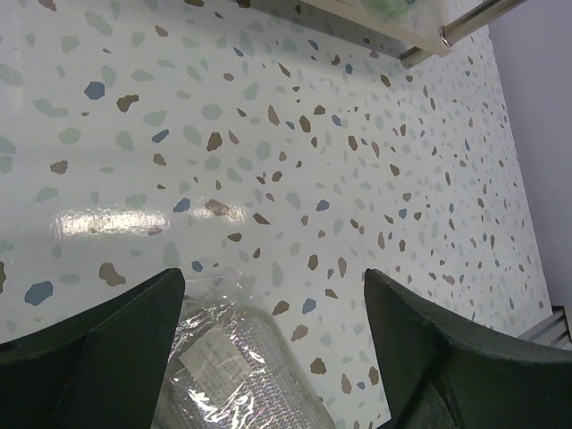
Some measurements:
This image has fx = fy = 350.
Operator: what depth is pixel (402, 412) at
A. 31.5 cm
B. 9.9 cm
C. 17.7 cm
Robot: B
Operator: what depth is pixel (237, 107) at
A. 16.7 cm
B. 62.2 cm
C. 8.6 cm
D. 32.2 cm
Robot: D
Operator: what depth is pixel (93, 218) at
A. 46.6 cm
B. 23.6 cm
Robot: B
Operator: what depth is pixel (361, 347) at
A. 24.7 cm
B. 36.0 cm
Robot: B
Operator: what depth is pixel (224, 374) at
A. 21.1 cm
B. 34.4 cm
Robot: A
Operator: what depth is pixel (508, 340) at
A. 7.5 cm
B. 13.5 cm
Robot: A
